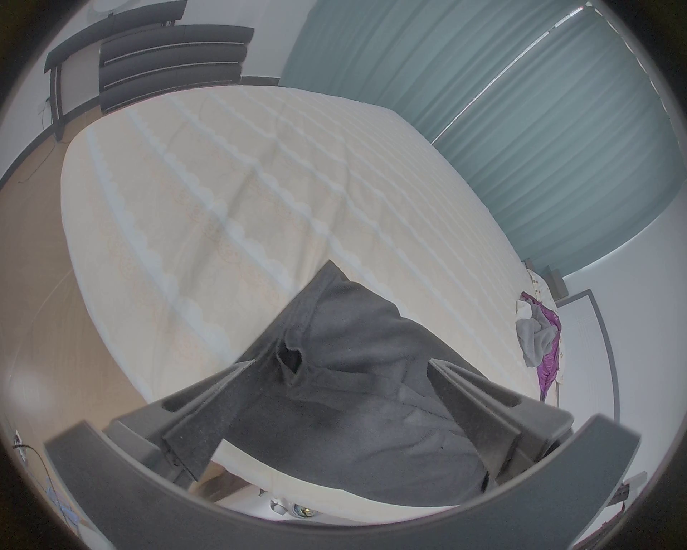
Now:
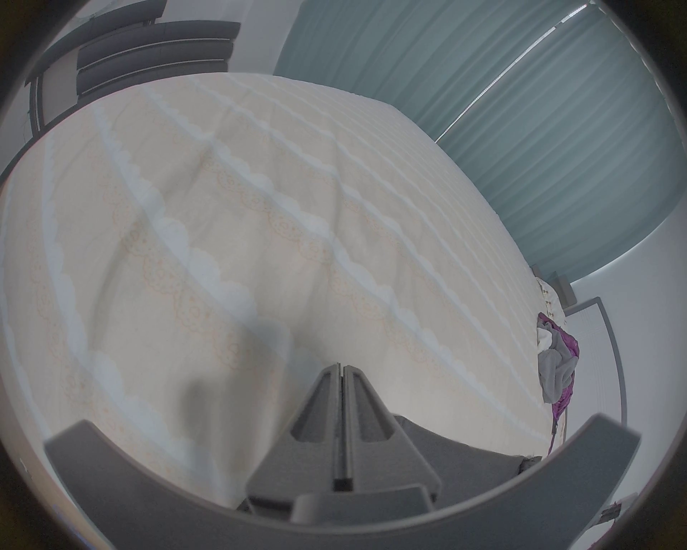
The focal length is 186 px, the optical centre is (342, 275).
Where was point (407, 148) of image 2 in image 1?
[399, 148]
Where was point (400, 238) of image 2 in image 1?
[384, 201]
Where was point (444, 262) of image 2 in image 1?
[417, 221]
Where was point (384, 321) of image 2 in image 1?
[372, 235]
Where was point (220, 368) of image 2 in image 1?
[295, 232]
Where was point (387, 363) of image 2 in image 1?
[374, 254]
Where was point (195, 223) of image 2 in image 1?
[279, 177]
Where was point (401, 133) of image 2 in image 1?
[397, 136]
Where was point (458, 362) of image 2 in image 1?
[424, 275]
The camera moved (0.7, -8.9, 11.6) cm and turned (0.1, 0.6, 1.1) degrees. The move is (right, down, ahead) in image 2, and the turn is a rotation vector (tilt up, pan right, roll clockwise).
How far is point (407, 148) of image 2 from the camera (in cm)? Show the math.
Same point in image 1: (399, 148)
Lens distortion: too large to triangulate
Depth by eye ≈ 40.0 cm
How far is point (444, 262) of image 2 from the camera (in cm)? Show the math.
Same point in image 1: (417, 221)
Lens distortion: too large to triangulate
Depth by eye ≈ 22.0 cm
